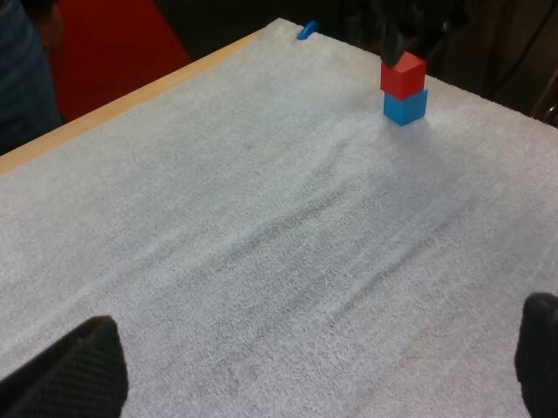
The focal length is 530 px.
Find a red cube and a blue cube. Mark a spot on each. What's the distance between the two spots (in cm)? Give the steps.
Red cube: pixel (402, 80), depth ~ 64.9 cm
Blue cube: pixel (404, 112), depth ~ 68.4 cm
Difference across the image ~ 3.4 cm
Depth difference = 68.4 - 64.9 = 3.5 cm
Straight-line distance = sqrt(difference across the image**2 + depth difference**2) = sqrt(3.4**2 + 3.5**2) = 4.9 cm
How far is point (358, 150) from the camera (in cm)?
66.4
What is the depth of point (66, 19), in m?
0.960
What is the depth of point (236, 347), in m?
0.472
